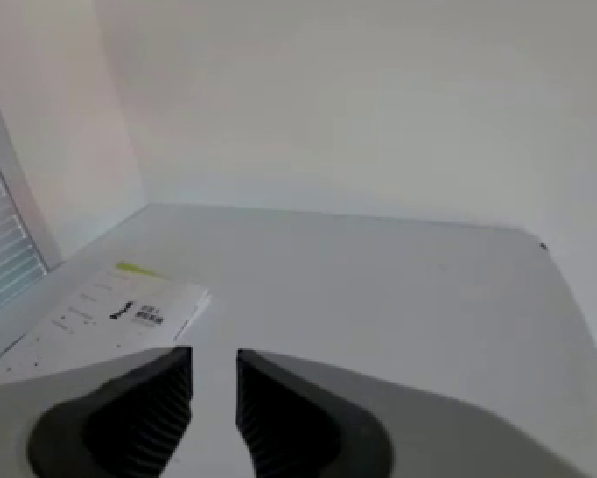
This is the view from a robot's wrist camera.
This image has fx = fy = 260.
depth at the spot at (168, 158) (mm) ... 499
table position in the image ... (400, 289)
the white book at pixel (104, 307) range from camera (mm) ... 269
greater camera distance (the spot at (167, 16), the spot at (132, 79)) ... spot at (132, 79)
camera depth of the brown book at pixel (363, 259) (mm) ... Brown book not found
